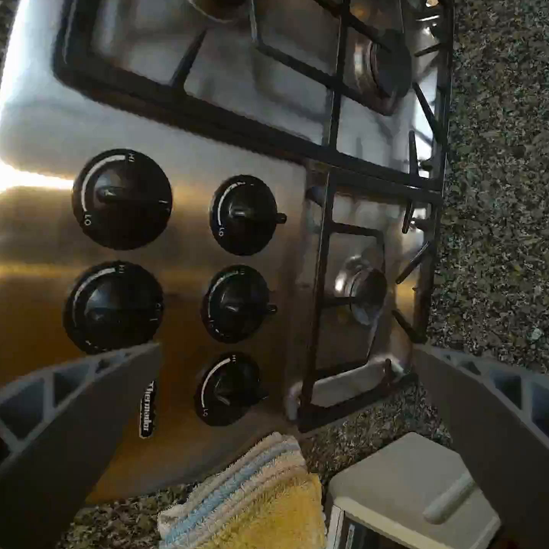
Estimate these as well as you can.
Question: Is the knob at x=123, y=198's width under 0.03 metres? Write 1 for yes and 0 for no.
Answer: 0

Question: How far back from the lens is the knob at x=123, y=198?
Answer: 23.8 centimetres

